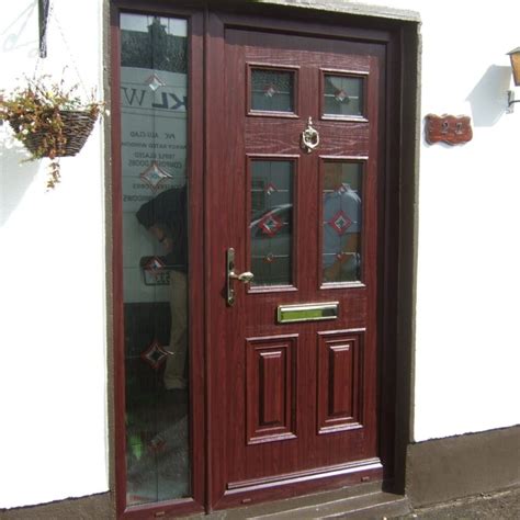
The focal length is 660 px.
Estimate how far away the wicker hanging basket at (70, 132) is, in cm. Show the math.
Edges: (30, 153), (93, 112)
Physical size ≈ 30.8 cm
Size in the image = √((93 - 30)² + (153 - 112)²) = 75 px
Depth = focal length × physical size / size in the image = 660 × 30.8 / 75 = 271.0 cm
